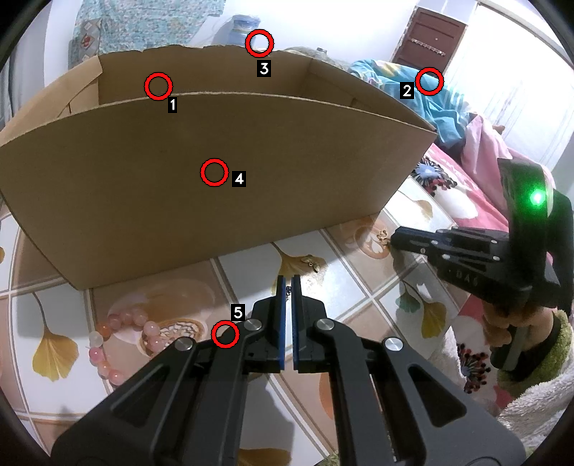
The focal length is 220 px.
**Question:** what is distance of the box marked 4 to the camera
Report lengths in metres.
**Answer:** Approx. 0.086 metres.

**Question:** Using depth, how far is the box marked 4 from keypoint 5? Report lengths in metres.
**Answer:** Approx. 0.064 metres.

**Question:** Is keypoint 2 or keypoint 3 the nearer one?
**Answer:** Keypoint 2.

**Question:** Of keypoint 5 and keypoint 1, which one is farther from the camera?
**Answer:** Keypoint 1.

